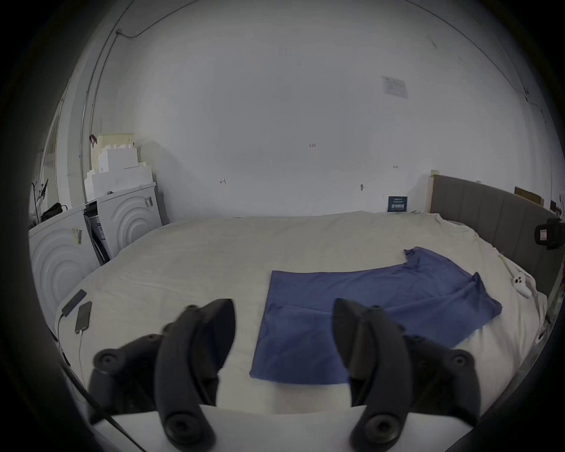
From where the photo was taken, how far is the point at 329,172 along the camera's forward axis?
3.405ft

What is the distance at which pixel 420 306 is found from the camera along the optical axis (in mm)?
289

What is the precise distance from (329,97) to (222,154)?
841 millimetres

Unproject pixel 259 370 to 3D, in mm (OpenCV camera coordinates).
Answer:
(-42, 251, 218)

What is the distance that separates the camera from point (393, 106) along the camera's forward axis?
80.8 centimetres

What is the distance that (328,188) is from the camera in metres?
1.074

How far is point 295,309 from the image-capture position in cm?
35.5

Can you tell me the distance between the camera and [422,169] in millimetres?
934

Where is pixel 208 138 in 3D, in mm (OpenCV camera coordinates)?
(-539, -640, 1022)

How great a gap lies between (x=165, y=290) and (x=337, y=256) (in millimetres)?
583

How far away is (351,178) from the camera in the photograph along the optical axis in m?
1.036

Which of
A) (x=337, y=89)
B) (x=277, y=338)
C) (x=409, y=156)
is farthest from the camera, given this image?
(x=409, y=156)

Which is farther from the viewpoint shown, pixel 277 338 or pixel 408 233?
pixel 408 233

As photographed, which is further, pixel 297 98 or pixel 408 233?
pixel 297 98

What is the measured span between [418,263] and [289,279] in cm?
42.4

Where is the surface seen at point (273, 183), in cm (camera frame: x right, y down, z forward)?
(-6.4, -29.3, 109.9)

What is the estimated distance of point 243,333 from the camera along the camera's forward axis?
296mm

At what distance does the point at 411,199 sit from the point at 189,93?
6.304 feet

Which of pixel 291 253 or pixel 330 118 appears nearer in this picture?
pixel 291 253

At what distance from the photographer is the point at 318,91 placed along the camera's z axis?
2.798 ft

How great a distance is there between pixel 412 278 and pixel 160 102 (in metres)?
1.983

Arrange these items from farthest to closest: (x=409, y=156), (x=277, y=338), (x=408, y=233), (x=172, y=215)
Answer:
(x=172, y=215) > (x=409, y=156) > (x=408, y=233) > (x=277, y=338)

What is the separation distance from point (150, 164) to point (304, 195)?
137.5 centimetres
